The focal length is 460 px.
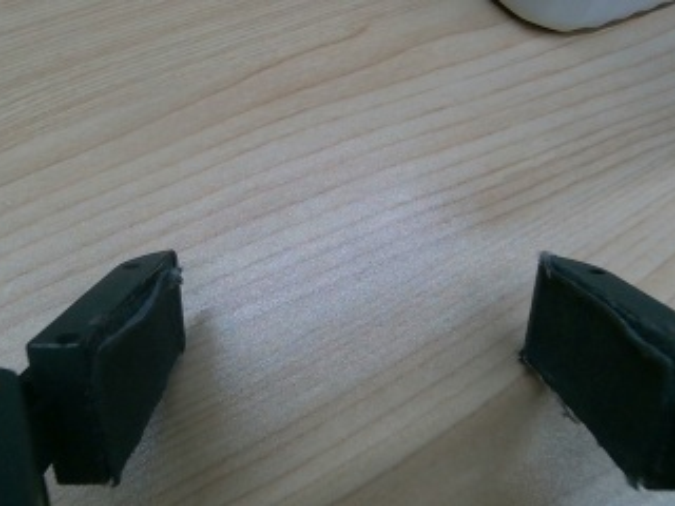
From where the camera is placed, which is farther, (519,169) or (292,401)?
(519,169)

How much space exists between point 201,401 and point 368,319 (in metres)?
0.042

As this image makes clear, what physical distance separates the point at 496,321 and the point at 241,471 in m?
0.068

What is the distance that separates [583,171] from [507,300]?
4.9cm

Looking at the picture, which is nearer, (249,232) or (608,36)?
(249,232)

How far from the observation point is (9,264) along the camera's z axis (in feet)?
0.358

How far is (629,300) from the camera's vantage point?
0.073 meters

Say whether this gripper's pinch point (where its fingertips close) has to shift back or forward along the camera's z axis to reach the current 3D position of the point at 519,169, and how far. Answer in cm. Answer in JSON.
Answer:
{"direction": "forward", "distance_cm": 2.0}

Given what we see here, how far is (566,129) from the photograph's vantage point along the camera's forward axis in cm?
14.2

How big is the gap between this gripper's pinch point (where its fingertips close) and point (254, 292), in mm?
24

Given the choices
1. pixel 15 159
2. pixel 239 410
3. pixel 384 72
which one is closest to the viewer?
pixel 239 410

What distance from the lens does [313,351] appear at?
0.106 m

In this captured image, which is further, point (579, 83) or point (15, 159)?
point (579, 83)

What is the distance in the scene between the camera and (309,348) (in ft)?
0.348

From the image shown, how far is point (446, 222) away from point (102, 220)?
0.091 m

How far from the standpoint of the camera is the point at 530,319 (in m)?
0.096

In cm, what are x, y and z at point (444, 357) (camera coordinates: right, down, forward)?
(2.5, 2.4, 10.8)

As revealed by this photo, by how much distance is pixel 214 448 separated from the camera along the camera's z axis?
9.5 centimetres

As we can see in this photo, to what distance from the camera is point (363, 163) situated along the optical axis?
131 millimetres

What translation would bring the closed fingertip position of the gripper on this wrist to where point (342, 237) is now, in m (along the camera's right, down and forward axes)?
(-0.002, -0.012, 0.006)

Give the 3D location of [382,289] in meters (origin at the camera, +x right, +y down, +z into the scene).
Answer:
(0.011, 0.009, 0.114)

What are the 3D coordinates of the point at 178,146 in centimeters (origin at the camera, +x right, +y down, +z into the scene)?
(-4.6, -3.1, 12.9)

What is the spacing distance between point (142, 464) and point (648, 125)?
16.8 cm

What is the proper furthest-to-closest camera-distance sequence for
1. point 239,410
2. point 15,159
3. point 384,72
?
point 384,72 > point 15,159 > point 239,410

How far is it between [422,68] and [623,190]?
0.070 meters

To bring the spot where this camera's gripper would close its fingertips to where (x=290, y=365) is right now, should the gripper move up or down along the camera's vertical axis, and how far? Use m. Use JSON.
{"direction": "down", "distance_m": 0.018}

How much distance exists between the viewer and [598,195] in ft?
0.432
